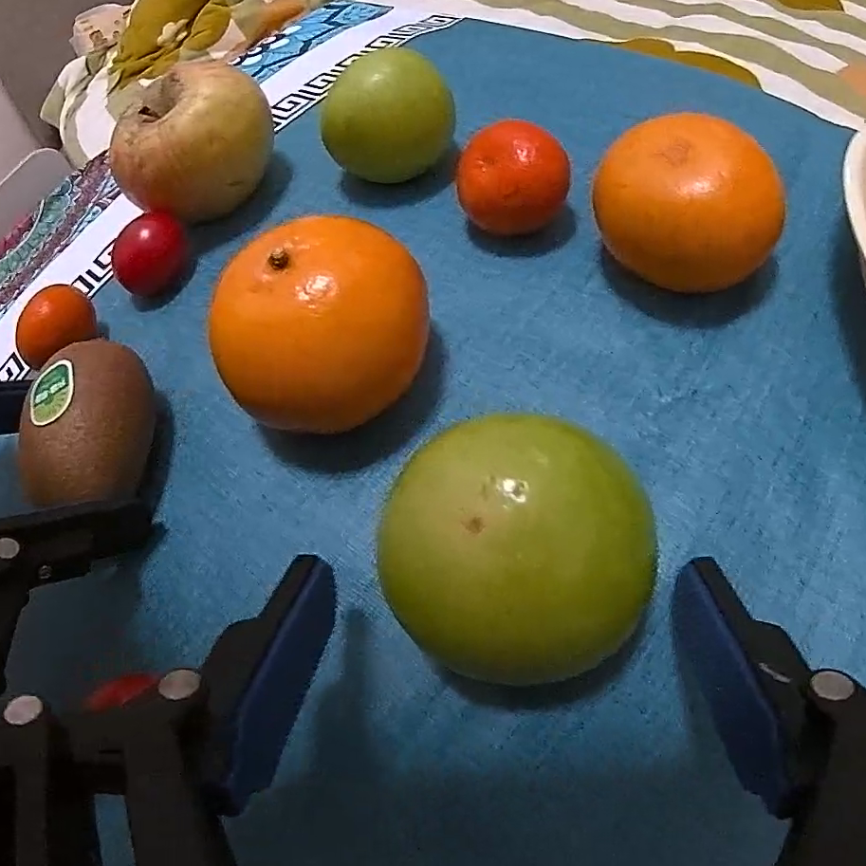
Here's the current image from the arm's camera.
> The green apple near (517, 546) width in m? A rough figure will do. Leave out the unit.
0.05
